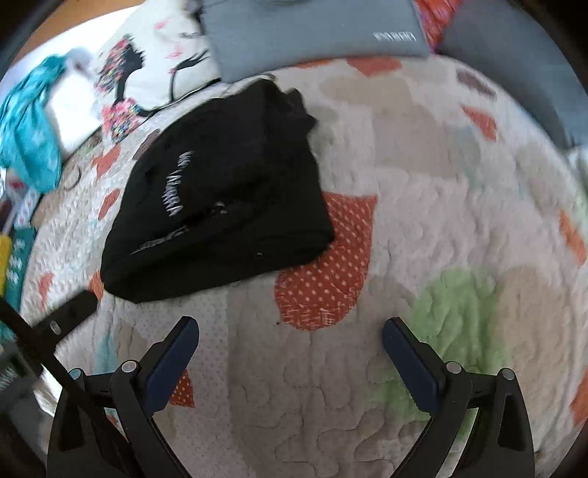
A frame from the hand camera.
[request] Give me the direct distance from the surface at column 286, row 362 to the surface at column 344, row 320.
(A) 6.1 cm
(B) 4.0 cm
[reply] (B)
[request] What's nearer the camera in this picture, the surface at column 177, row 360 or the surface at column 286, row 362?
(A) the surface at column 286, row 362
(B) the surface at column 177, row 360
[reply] (B)
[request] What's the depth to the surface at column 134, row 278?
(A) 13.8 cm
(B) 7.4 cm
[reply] (A)
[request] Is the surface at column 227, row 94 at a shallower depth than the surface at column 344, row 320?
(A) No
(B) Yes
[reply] (A)
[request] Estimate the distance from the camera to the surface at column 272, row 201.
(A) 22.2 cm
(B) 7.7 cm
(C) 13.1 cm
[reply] (C)
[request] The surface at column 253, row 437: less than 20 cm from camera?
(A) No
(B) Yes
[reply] (B)
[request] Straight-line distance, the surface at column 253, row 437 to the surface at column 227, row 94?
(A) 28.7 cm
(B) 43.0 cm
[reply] (B)
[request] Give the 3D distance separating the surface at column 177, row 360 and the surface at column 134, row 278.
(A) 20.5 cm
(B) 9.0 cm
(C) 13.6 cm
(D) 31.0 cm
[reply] (B)
